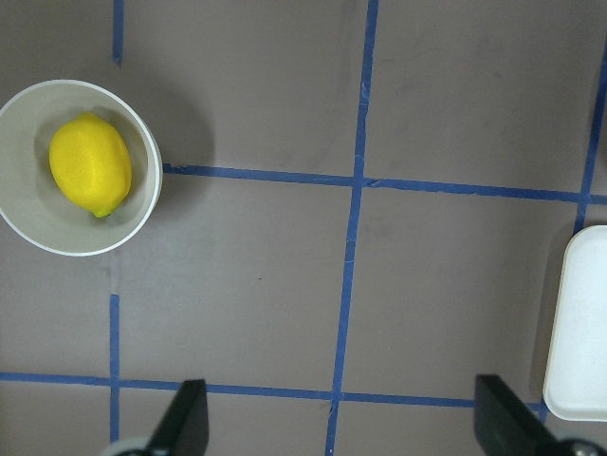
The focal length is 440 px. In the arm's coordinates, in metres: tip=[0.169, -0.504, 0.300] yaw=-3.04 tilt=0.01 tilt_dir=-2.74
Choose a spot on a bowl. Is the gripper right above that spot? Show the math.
Bowl: at (28, 204)
Going straight down, the gripper lands at: (313, 251)
Gap right in the picture ≈ -0.264 m
Gap up in the picture ≈ 0.060 m
Picture right, in the arm's axes = (cos(yaw), sin(yaw)) = (cos(-3.04), sin(-3.04)) = (-0.995, -0.101)
Picture up, in the arm's axes = (-sin(yaw), cos(yaw)) = (0.101, -0.995)
Move = gap right × picture right + gap up × picture up = -0.264 × (-0.995, -0.101) + 0.060 × (0.101, -0.995) = (0.269, -0.033) m
Goal = tip + move = (0.169, -0.504) + (0.269, -0.033) = (0.438, -0.537) m
Distance to move = √(0.269² + (-0.033)²) = 0.271 m
Lined up (within 0.02 m)? 0.271 ≥ 0.02, so no
